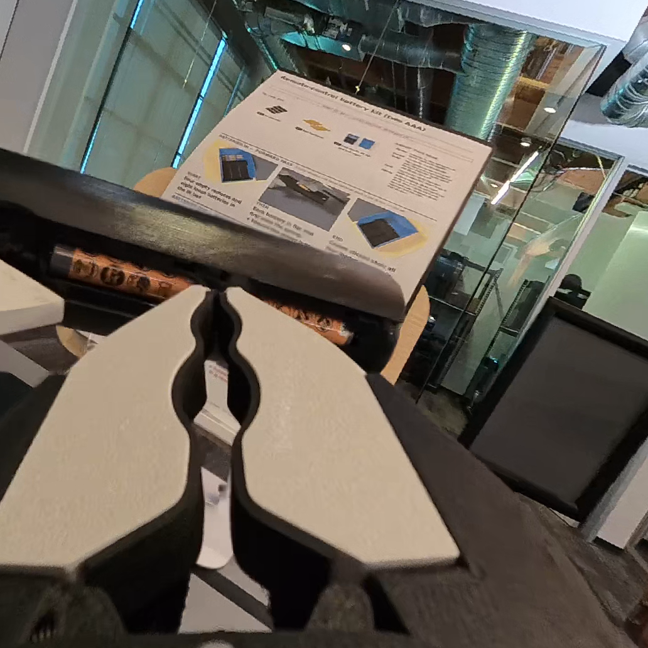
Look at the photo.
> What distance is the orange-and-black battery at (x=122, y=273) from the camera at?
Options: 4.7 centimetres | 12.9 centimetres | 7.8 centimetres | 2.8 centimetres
12.9 centimetres
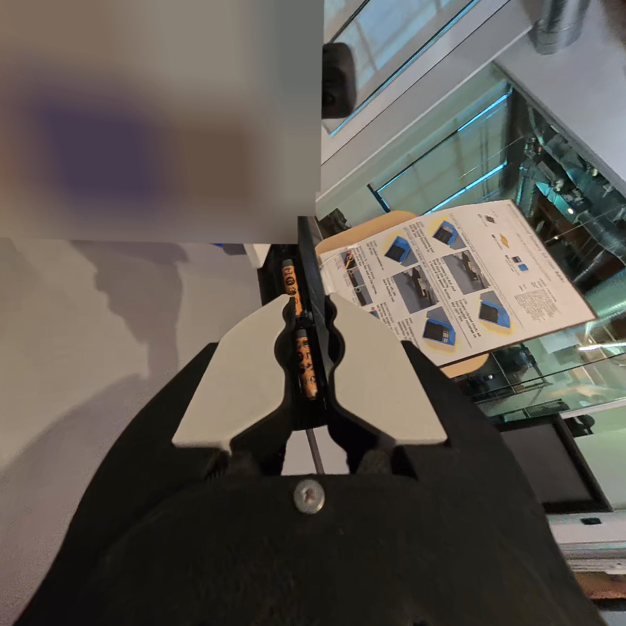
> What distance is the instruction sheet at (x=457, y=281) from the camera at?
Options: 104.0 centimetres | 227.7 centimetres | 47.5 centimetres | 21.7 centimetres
47.5 centimetres
